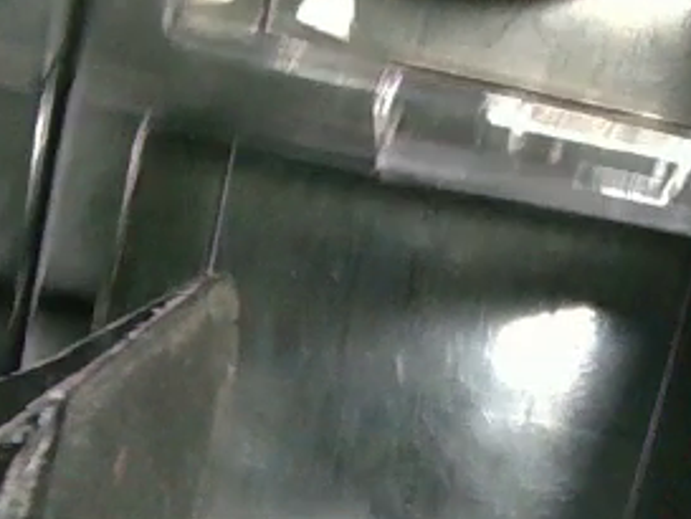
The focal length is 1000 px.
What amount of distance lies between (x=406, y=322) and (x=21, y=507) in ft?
0.400

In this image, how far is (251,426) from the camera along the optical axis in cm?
21.4

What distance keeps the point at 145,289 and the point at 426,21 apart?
0.077 meters

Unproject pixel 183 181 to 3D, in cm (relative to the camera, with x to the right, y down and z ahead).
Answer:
(-3.1, -1.6, 20.2)

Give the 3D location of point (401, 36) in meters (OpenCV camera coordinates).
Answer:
(0.011, -0.044, 0.195)

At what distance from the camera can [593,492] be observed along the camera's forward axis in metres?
0.215

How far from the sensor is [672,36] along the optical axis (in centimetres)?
19.2

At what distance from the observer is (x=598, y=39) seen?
0.634ft

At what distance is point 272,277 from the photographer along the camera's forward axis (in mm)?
207

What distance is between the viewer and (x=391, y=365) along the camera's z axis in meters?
0.210

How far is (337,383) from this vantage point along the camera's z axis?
21.2cm

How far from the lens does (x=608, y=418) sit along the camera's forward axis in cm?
21.1

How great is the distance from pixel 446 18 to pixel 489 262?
0.165ft

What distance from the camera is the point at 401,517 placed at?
21.8 cm

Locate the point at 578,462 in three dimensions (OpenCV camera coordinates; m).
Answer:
(0.050, 0.044, 0.214)

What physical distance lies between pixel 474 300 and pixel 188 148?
65mm

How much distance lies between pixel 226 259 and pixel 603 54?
8.7cm
